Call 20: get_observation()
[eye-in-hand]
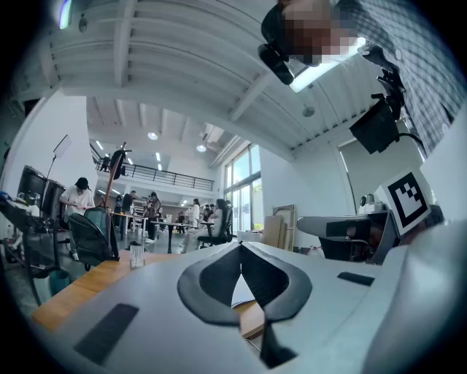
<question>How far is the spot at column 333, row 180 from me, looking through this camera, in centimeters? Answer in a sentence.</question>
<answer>The estimated depth of the spot at column 333, row 180 from the camera is 192 cm.</answer>
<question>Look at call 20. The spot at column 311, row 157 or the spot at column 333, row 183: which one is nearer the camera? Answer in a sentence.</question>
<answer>Between the spot at column 311, row 157 and the spot at column 333, row 183, the one more in the foreground is the spot at column 333, row 183.</answer>
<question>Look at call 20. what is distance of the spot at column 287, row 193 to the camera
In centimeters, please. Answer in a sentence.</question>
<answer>From the lens, the spot at column 287, row 193 is about 283 cm away.</answer>
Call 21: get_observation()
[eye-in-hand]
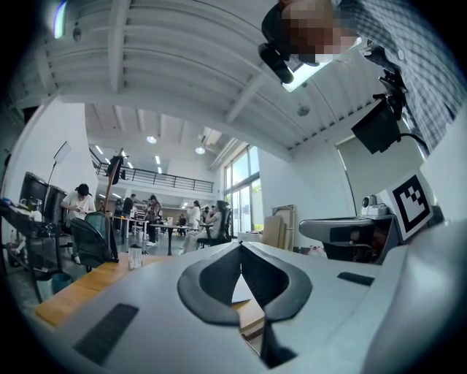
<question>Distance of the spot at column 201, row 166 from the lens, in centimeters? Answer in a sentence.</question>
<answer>The depth of the spot at column 201, row 166 is 683 cm.</answer>
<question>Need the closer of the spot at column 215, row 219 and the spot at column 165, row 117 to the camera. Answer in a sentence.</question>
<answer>Between the spot at column 215, row 219 and the spot at column 165, row 117, the one more in the foreground is the spot at column 215, row 219.</answer>
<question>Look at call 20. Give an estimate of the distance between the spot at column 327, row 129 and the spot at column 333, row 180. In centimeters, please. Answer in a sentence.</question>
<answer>A straight line from the spot at column 327, row 129 to the spot at column 333, row 180 would be 118 cm long.</answer>
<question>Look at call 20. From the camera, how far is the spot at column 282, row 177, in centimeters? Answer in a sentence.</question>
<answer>The spot at column 282, row 177 has a depth from the camera of 307 cm.</answer>
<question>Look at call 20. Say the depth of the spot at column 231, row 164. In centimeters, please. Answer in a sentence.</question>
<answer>The image puts the spot at column 231, row 164 at a depth of 630 cm.</answer>
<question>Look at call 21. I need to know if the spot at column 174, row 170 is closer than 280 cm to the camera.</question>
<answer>No.</answer>
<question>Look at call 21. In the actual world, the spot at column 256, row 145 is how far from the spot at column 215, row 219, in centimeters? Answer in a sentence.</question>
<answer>In the real scene, the spot at column 256, row 145 and the spot at column 215, row 219 are separated by 171 cm, point to point.</answer>
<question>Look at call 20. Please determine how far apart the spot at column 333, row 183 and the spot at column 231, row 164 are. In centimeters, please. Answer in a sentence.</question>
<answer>The Euclidean distance from the spot at column 333, row 183 to the spot at column 231, row 164 measures 514 cm.</answer>
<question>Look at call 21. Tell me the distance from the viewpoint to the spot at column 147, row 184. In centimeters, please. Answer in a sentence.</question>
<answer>The camera's distance to the spot at column 147, row 184 comes out to 503 cm.</answer>
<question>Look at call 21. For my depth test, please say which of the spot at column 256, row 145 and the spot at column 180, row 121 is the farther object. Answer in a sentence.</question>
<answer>Between the spot at column 256, row 145 and the spot at column 180, row 121, the object deeper in the scene is the spot at column 180, row 121.</answer>
